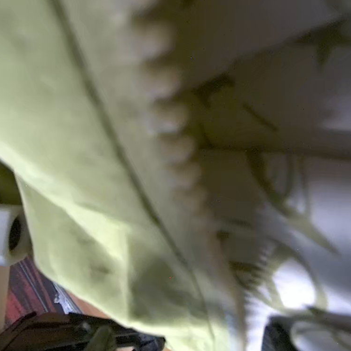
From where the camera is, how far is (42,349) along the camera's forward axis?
17.0 cm

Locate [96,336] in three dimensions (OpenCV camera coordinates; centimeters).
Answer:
(-2.4, 4.6, 10.0)

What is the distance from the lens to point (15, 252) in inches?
7.40

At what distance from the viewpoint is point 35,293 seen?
65.9cm

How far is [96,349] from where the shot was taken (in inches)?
3.74

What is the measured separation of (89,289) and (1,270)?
96 millimetres

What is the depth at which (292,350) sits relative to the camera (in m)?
0.076

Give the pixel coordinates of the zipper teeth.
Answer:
(164,94)

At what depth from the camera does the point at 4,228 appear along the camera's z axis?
18.0 centimetres

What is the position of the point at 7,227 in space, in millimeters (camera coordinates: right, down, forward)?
(-94, 27, 181)

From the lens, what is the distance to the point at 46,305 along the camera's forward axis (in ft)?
2.227

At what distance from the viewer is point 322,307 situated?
0.223ft
